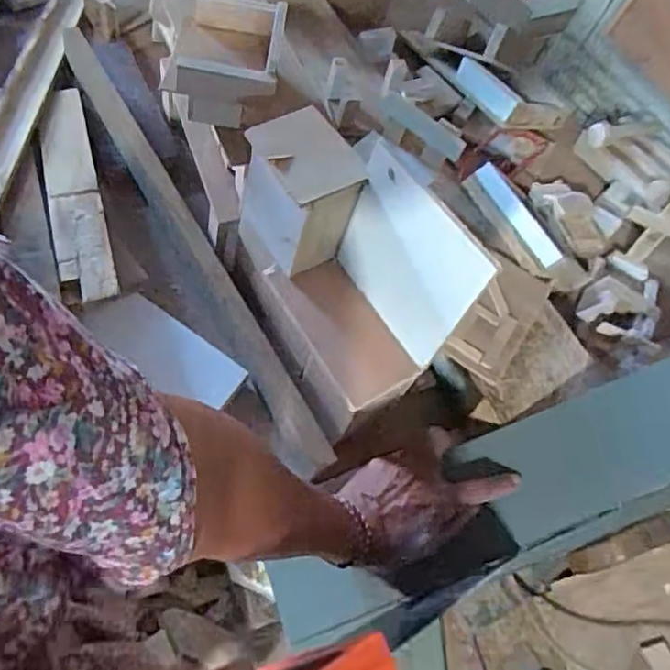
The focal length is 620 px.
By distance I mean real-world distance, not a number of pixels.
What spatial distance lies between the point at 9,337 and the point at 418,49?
84.0 cm

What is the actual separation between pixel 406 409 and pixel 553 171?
405 millimetres

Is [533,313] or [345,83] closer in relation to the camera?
[533,313]

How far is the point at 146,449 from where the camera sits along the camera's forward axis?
0.820 feet

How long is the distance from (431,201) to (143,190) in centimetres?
36.9

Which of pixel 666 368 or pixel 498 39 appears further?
pixel 498 39

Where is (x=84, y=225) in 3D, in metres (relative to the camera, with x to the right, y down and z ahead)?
(-0.243, -0.106, 0.568)

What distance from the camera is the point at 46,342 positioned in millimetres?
201

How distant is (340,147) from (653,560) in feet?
3.653

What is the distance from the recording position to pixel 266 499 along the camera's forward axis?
365 mm

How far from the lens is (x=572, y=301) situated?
717mm

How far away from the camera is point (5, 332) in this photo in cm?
18.1

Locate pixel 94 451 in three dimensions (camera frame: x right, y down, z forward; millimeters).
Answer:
(-87, 41, 225)

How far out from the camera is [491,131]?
787 millimetres

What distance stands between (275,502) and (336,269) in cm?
22.8

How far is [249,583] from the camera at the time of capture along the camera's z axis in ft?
1.738

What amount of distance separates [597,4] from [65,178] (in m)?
0.908

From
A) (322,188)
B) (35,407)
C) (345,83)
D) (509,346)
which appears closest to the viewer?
(35,407)

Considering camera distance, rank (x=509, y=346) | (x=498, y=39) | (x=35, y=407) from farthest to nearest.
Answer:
(x=498, y=39)
(x=509, y=346)
(x=35, y=407)

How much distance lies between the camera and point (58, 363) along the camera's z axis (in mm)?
203

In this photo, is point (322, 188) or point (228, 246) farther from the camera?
point (228, 246)

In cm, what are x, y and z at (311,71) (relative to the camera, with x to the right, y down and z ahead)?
(-2.7, -31.0, 68.6)

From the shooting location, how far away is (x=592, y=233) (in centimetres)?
74.2
